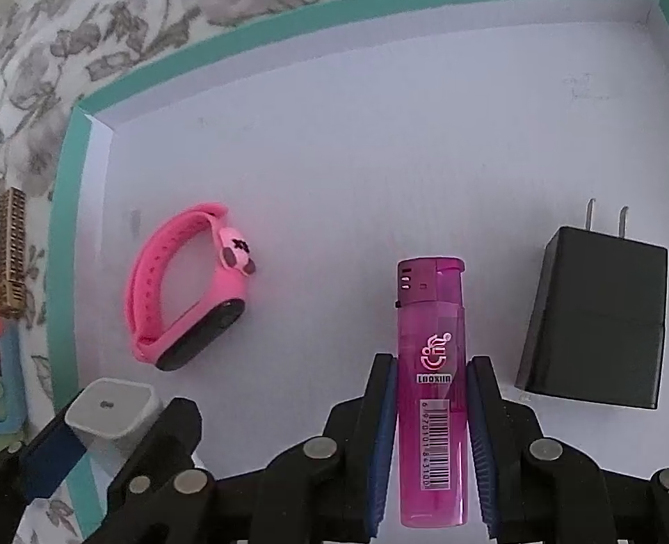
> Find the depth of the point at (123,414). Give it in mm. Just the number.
134
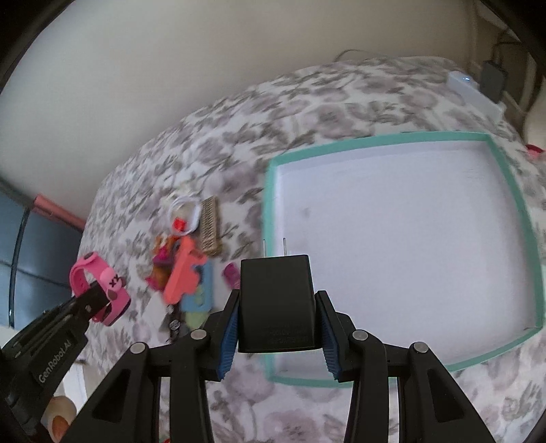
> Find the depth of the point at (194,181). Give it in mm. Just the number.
324
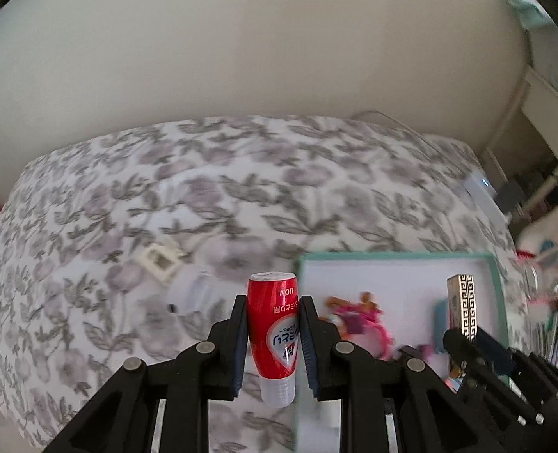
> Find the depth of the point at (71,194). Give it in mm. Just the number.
343
